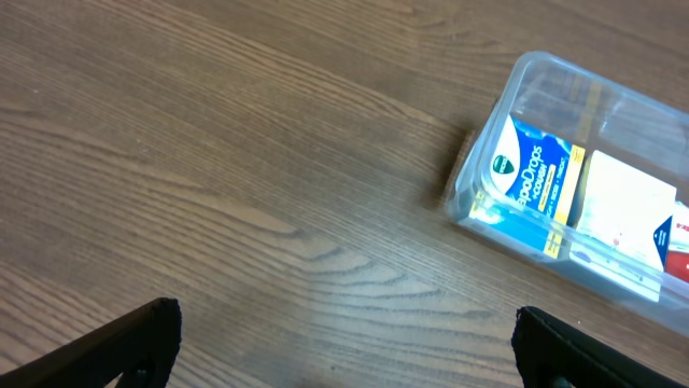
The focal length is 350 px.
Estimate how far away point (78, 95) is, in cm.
32.7
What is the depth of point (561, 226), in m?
0.278
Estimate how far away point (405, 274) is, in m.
0.306
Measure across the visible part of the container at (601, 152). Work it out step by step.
Actual size ≈ 15.6 cm
Edge pixels: (560, 274), (644, 96)
Size in the image = sqrt((644 - 560)^2 + (274 - 96)^2) = 197 px
